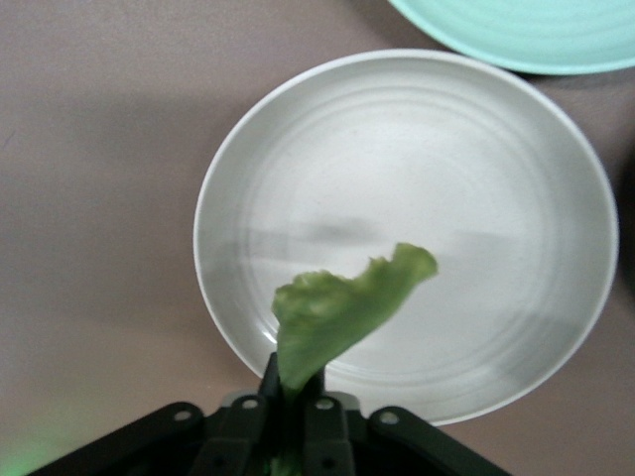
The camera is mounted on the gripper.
camera range to the lettuce seen at (342,309) - 5.4 inches
range to the spot at (570,173) - 6.2 inches
the spot at (33,136) camera distance - 8.5 inches
point-to-point distance the spot at (426,308)–the lettuce seen at (342,309) - 3.4 inches
the spot at (452,128) observed depth - 6.7 inches
viewer distance to the spot at (512,388) - 8.1 inches
the spot at (307,169) depth from viewpoint - 7.5 inches
